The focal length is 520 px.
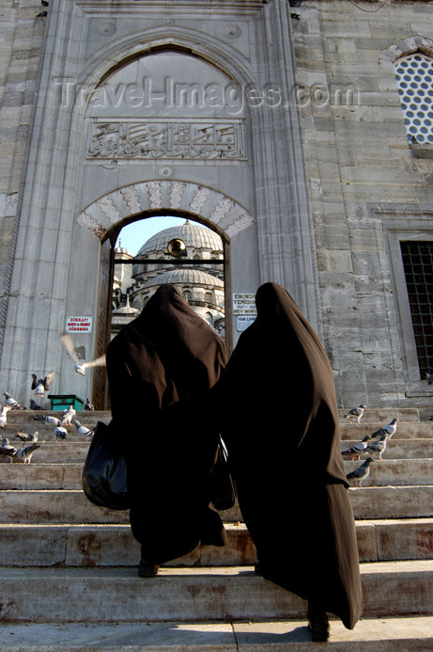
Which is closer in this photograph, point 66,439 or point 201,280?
point 66,439

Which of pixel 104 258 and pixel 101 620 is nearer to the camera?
pixel 101 620

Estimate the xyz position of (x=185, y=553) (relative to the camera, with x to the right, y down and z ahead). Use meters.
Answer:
(-0.16, 1.17, 2.71)

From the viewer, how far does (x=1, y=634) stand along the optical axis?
222 centimetres

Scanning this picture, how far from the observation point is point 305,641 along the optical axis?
211 cm

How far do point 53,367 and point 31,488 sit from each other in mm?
3467

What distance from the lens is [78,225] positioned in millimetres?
8061

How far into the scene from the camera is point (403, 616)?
2.43 metres

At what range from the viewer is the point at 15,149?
8.45 meters

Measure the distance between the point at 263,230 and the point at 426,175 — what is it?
3042 millimetres

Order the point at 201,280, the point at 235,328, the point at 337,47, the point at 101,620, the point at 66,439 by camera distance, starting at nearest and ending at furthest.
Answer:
the point at 101,620
the point at 66,439
the point at 235,328
the point at 337,47
the point at 201,280

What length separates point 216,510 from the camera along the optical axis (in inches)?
123

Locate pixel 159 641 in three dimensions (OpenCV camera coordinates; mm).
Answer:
(-231, 1269, 2116)

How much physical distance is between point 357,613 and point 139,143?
7.78 meters

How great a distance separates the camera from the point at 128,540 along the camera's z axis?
291cm

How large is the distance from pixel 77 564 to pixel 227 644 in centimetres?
116

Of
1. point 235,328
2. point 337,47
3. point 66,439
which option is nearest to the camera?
point 66,439

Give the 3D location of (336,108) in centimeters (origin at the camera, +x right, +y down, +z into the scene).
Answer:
(208, -375, 905)

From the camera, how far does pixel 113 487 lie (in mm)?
2655

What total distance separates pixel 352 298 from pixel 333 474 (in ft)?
19.5

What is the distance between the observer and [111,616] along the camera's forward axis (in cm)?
241

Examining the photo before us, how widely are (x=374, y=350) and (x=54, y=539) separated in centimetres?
580
